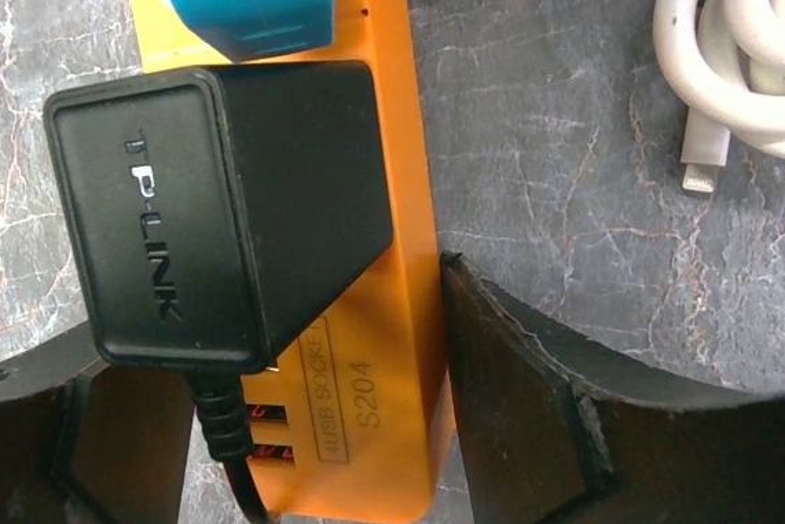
**Question:** In a horizontally flipped copy of this photo, is the black adapter to the right or left of the orange power strip? Answer in JSON.
**Answer:** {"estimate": "right"}

**Question:** Ranked by vertical place in the image, with rank 1 nearest the top edge, which of the black adapter or the orange power strip has the lower-numbered rank? Answer in JSON.
**Answer:** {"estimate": "the black adapter"}

**Question:** If a gripper meant to grasp the rightmost of the orange power strip or the black adapter in the image slipped onto the other one, which did it end up grasping? Answer in JSON.
**Answer:** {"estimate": "the black adapter"}

**Question:** If someone said the orange power strip is farther from the camera than the black adapter, would they be right or wrong? Answer in JSON.
**Answer:** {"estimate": "right"}

**Question:** Picture a shutter sliding down over the image from the top. Which gets covered first: the black adapter or the orange power strip? Answer in JSON.
**Answer:** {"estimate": "the black adapter"}

**Question:** Relative to the black adapter, does the orange power strip belong to the foreground or the background of the shot? Answer in JSON.
**Answer:** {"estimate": "the background"}

